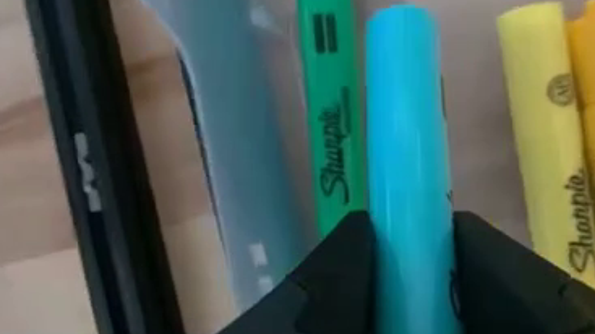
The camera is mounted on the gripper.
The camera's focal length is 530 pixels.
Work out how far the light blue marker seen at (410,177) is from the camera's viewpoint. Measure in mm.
Approximately 95mm.

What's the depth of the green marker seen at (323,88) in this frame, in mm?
Approximately 153mm.

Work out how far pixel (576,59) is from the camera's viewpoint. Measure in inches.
Approximately 5.2in.

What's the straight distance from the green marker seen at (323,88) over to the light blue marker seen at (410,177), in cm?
Approximately 6.5cm.

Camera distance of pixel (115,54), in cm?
Approximately 20.2cm.

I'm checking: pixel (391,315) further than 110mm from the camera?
No.

